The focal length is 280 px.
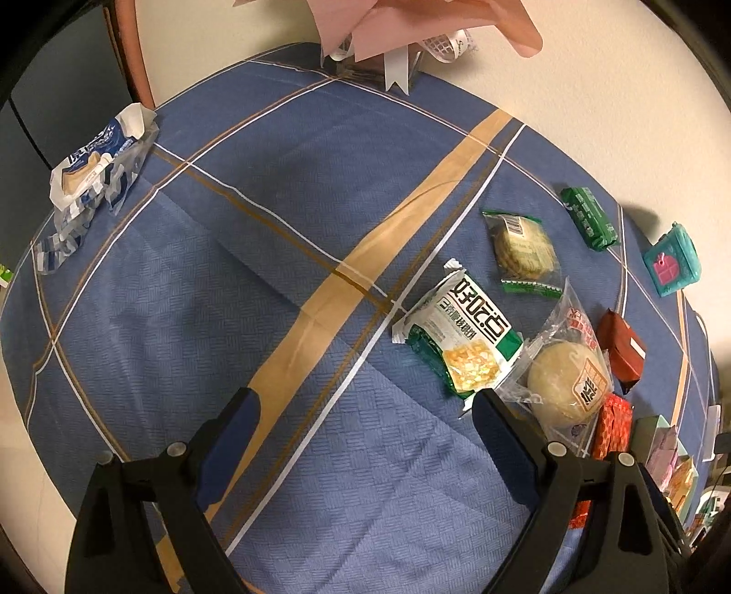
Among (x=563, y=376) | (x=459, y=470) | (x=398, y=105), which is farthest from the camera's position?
(x=398, y=105)

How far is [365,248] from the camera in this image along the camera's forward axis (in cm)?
19.0

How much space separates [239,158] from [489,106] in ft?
1.176

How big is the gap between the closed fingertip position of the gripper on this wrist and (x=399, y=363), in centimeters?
4.3

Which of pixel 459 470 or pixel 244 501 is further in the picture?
pixel 459 470

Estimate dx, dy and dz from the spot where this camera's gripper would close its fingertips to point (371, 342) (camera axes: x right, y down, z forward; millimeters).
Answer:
(5, -18, 38)

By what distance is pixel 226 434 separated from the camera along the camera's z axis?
0.076 metres

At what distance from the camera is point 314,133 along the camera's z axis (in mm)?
229

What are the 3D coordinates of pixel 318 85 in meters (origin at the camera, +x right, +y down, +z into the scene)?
(-0.059, -0.295, 0.269)

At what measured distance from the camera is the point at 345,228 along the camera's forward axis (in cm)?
19.4

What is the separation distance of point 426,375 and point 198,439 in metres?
0.132

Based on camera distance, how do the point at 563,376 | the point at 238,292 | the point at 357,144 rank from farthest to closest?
1. the point at 357,144
2. the point at 238,292
3. the point at 563,376

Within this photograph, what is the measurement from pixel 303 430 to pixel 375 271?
0.110 m

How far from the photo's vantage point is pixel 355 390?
0.159 meters

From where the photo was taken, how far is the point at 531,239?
19.1 centimetres

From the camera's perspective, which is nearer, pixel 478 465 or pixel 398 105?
pixel 478 465

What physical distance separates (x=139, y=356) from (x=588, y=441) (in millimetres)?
352

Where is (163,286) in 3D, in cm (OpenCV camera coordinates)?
(-14.5, -2.0, 16.5)

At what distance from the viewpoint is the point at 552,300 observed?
196 millimetres

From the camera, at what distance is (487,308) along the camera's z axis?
157 mm

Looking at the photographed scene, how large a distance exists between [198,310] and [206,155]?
16.6 cm

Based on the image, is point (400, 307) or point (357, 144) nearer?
point (400, 307)

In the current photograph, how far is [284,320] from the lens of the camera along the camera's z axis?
167mm

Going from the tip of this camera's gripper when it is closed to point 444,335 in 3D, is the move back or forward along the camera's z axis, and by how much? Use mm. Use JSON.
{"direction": "forward", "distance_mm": 19}

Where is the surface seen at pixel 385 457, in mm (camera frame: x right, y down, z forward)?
(12, 83, 148)

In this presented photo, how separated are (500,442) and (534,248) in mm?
168

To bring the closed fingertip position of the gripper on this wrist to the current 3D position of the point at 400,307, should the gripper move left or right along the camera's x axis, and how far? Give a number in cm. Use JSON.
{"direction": "right", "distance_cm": 2.4}
